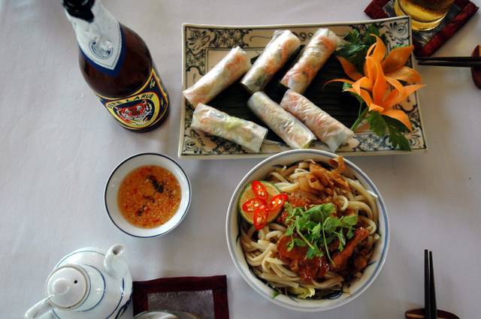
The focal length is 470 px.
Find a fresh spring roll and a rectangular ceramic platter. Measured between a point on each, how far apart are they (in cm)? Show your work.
Fresh spring roll: at (228, 127), depth ≈ 55.7 cm
Rectangular ceramic platter: at (252, 43), depth ≈ 61.3 cm
Offset across the image ≈ 11.7 cm
Depth offset = 61.3 - 55.7 = 5.6 cm
Total distance = √(offset across the image² + depth offset²) = √(11.7² + 5.6²) = 13.0 cm
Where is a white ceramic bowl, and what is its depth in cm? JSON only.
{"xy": [269, 290], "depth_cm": 48.5}
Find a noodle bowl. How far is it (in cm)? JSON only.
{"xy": [271, 236], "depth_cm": 50.8}
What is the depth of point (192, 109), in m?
0.58
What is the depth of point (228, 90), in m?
0.60
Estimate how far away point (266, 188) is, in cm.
51.1
